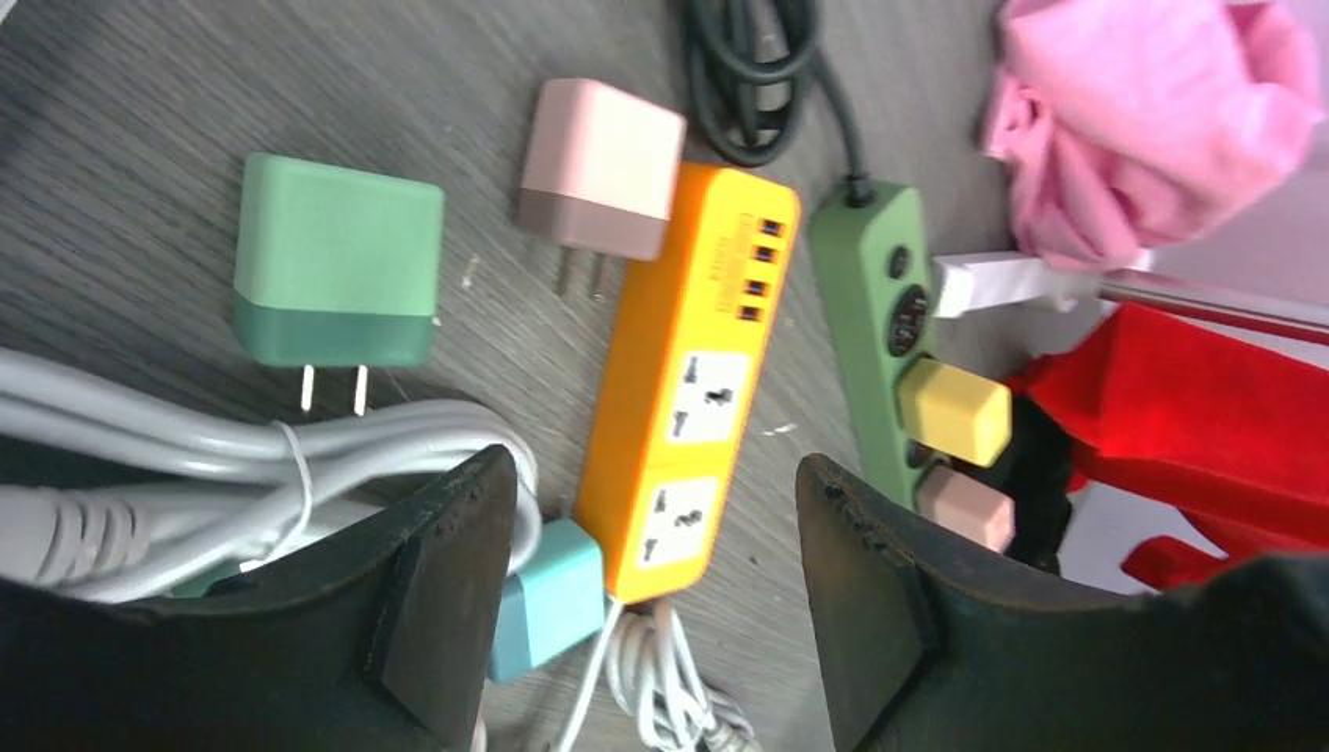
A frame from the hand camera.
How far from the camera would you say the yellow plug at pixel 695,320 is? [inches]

about 8.9 inches

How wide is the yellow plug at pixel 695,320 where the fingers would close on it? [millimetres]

about 56 millimetres

